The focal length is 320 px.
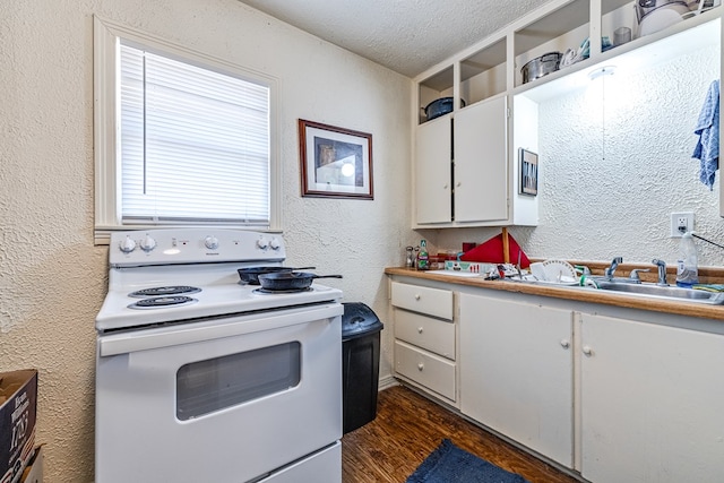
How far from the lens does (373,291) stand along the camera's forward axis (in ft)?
7.47

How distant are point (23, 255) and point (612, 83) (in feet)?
9.35

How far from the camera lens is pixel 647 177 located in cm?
160

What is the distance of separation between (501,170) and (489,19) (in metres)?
0.87

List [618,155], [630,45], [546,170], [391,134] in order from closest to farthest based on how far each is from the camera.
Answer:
[630,45]
[618,155]
[546,170]
[391,134]

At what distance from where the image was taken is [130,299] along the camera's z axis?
1057 mm

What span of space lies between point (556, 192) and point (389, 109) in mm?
1286

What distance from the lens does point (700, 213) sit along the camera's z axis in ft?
4.75

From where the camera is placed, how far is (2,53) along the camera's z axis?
118 cm

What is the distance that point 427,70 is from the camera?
2396 mm

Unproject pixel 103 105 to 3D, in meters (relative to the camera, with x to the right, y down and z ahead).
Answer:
(-1.11, -0.58, 1.35)

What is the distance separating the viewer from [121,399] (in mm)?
817

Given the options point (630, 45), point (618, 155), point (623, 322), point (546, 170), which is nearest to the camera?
point (623, 322)

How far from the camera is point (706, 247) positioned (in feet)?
4.72

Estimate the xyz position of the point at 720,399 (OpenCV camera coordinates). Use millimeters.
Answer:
(1139, 504, 1004)

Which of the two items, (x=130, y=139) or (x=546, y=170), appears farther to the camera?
(x=546, y=170)

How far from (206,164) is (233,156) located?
15cm

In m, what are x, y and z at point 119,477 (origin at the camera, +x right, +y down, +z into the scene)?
(-0.63, 0.61, 0.81)

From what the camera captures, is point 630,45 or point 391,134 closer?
point 630,45

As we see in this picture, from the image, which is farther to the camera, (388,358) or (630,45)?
(388,358)

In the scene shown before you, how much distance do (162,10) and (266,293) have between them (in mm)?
1455

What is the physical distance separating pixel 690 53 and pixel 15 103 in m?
2.87

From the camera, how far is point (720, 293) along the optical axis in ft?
3.91
